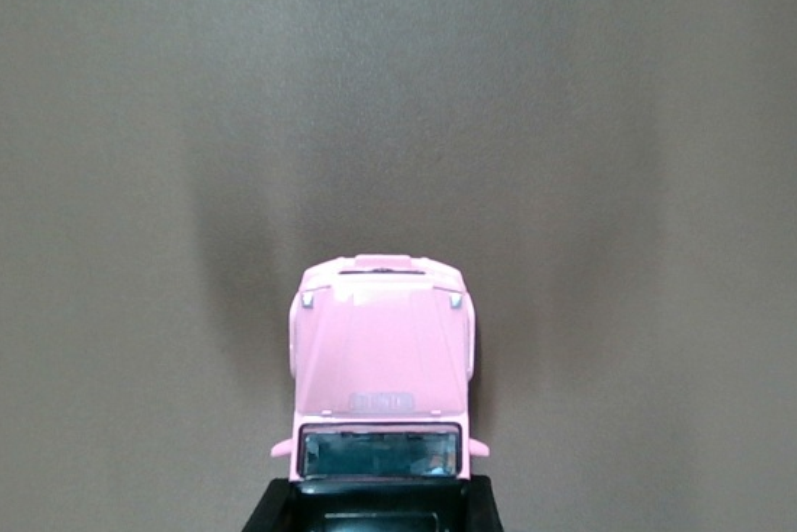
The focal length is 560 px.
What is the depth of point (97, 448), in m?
0.175
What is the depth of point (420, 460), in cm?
14.9
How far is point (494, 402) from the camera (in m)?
0.175
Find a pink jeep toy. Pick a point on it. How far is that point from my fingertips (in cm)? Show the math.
Where the fingertips would meet: pixel (380, 507), depth ≈ 16.4 cm
Pink jeep toy: pixel (380, 323), depth ≈ 15.2 cm
Forward = object depth − fingertip depth = 15.2 − 16.4 = -1.2 cm
Right of the fingertips ≈ 0.1 cm
Down from the fingertips ≈ -5.4 cm
Total distance = √(forward² + right² + down²) = √((-1.2)² + 0.1² + (-5.4)²) = 5.5 cm
